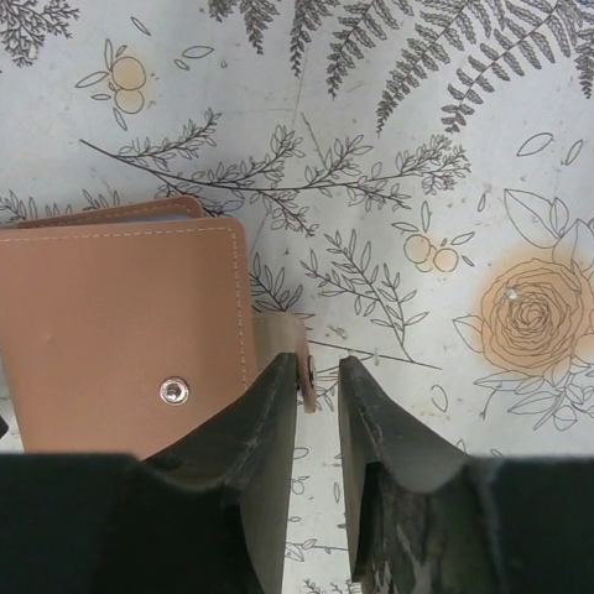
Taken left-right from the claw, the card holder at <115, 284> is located 0.060 m to the left.
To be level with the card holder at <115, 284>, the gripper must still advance 0.024 m.
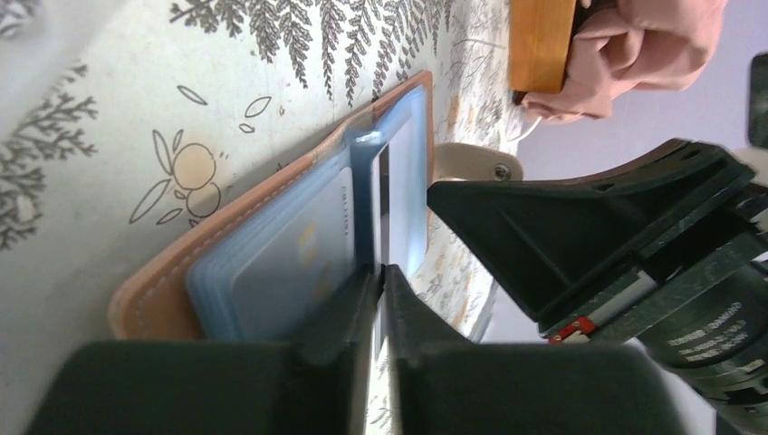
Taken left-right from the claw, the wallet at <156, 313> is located 0.040 m to the left.
